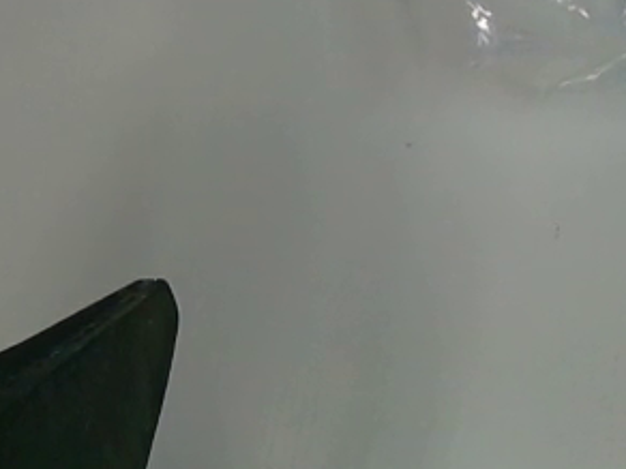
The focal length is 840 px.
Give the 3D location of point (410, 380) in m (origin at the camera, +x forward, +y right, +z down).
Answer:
(0.381, 0.045, 0.066)

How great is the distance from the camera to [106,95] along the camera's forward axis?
0.406 m

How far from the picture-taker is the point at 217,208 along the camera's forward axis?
0.395 m

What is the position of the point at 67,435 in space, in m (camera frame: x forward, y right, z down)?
(0.110, -0.030, 0.025)

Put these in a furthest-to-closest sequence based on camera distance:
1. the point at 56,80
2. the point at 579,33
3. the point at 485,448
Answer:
the point at 579,33
the point at 56,80
the point at 485,448

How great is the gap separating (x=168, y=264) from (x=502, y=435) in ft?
0.556

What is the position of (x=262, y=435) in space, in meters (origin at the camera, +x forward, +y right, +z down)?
(0.369, -0.021, 0.086)

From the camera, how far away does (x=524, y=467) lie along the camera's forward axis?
0.374 metres

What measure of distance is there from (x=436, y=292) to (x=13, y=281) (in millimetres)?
187

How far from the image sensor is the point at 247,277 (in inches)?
15.26

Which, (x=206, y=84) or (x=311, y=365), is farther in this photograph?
(x=206, y=84)

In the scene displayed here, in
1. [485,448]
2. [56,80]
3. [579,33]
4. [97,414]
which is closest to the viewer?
[97,414]

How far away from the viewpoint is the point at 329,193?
1.319ft

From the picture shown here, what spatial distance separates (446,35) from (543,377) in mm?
183

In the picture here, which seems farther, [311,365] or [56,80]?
[56,80]

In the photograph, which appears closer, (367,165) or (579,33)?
(367,165)

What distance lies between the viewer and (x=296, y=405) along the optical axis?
0.373 metres

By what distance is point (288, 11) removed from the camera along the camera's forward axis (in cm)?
42.8

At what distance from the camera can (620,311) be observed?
39.9 centimetres

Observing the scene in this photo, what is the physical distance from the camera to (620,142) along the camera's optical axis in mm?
425

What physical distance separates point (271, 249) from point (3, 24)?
0.554 feet

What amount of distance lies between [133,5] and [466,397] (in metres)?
0.249
